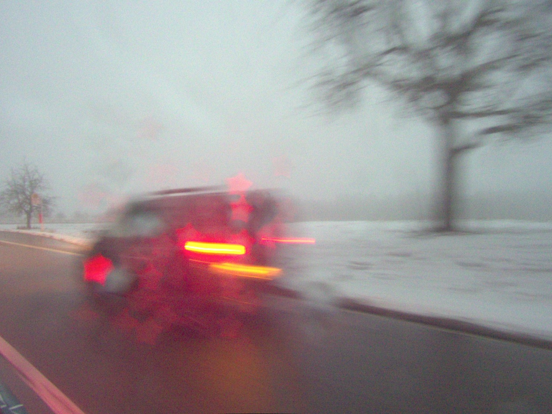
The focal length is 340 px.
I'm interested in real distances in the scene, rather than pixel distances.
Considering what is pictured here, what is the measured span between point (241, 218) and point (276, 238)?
44 cm

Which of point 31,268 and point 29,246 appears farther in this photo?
point 29,246

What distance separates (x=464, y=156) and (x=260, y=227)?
790 cm

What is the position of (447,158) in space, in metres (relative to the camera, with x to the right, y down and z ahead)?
(4.55, -1.24, 9.35)

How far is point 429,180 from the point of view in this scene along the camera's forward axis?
9569 mm

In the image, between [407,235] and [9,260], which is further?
[9,260]

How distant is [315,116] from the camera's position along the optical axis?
1.94m

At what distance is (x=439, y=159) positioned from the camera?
30.9 ft

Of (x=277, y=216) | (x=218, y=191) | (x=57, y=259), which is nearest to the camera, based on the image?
(x=277, y=216)

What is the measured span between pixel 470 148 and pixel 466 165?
0.52m

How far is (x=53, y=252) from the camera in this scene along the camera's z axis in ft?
47.7

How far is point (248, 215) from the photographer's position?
12.1 ft

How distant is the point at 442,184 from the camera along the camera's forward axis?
939 centimetres

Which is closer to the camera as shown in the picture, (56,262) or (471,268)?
(471,268)

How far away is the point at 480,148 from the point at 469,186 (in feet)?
3.31

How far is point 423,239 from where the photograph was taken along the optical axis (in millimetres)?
8880

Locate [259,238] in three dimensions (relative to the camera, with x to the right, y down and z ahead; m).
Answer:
(-0.17, 0.32, 3.62)

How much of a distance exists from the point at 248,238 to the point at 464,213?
293 inches

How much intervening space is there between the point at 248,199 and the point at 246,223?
251mm

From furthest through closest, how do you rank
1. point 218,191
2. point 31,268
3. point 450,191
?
1. point 31,268
2. point 450,191
3. point 218,191

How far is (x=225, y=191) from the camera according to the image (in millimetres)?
4117

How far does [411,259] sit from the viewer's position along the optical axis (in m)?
8.39

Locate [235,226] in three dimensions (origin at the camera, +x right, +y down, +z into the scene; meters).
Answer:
(-0.44, 0.21, 3.69)
